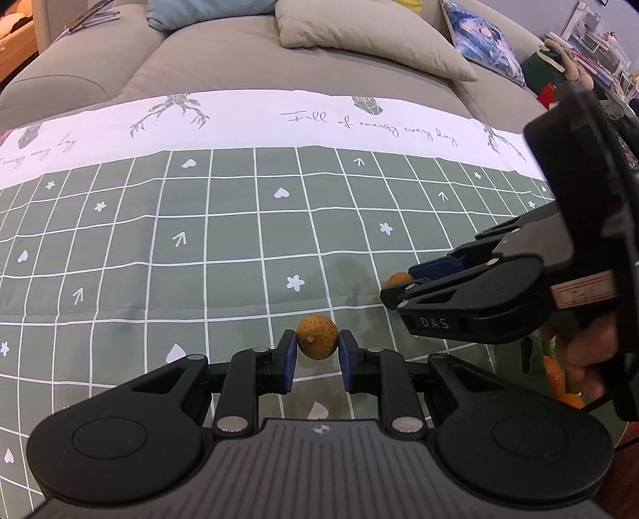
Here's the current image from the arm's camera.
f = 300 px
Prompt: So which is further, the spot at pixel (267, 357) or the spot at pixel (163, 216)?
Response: The spot at pixel (163, 216).

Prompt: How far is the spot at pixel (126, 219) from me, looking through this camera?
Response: ~23.5 cm.

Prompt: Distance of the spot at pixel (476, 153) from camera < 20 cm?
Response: No.

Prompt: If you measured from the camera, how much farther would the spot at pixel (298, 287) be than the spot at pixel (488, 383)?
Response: ~16.1 cm.

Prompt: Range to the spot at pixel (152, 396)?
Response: ~6.4 cm.

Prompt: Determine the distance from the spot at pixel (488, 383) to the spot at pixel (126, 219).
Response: ~29.5 cm.

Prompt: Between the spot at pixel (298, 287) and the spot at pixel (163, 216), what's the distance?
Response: ~14.3 cm.

